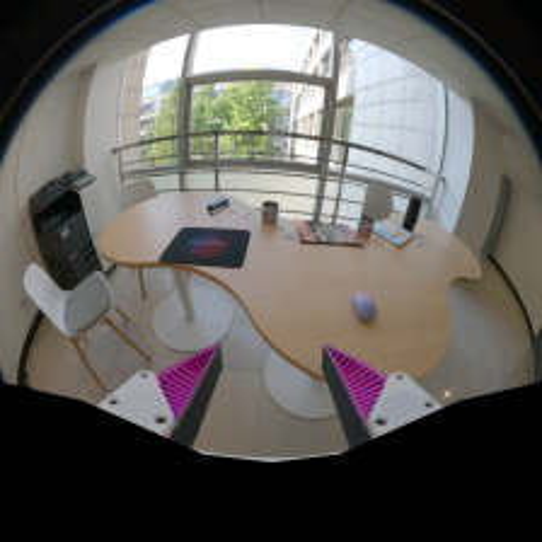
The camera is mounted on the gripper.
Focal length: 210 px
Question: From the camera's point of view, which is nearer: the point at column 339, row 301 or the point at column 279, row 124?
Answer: The point at column 339, row 301

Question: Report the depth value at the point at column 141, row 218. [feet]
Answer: Roughly 3.0 ft

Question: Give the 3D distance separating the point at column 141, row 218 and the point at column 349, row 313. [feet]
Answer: Roughly 3.4 ft

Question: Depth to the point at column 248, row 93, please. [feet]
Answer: Roughly 4.9 ft

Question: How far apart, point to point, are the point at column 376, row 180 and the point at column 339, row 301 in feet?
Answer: Roughly 6.9 ft

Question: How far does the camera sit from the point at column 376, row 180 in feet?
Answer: Roughly 6.7 ft

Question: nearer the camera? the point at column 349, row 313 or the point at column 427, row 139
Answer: The point at column 349, row 313

